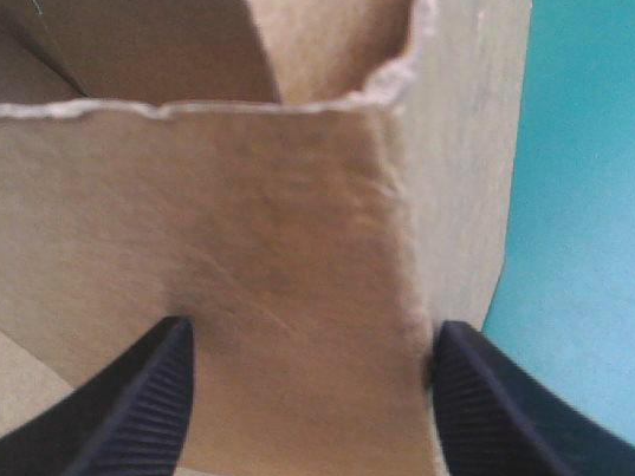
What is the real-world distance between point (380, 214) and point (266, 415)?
3.91 inches

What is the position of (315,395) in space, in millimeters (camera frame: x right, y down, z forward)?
(-1, 37, 141)

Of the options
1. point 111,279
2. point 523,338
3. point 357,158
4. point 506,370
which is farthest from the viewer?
point 523,338

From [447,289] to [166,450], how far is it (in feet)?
0.209

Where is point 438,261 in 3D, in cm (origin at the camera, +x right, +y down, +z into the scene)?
(2.2, 0.4, 10.9)

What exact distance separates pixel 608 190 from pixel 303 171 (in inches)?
8.41

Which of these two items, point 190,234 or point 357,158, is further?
point 190,234

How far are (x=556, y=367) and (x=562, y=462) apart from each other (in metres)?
0.173

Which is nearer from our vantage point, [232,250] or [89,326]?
[232,250]

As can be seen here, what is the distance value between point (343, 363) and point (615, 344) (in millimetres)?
152

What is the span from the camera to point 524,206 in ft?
0.856

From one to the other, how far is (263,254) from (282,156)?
2.5 centimetres

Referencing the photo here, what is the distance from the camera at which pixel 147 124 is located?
81mm

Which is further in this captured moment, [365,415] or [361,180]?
[365,415]

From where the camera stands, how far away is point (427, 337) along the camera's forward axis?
0.364 feet

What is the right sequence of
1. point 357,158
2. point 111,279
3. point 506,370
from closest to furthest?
1. point 357,158
2. point 506,370
3. point 111,279

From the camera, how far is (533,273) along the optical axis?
0.249 meters

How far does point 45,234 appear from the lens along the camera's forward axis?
0.118 metres

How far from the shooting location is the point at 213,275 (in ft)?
0.360

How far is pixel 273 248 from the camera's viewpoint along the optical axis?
0.096m

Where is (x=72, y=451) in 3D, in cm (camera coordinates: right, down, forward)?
(-3.0, 2.6, 7.3)

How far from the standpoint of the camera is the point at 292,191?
0.273ft

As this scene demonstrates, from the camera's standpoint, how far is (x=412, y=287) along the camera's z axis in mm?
97
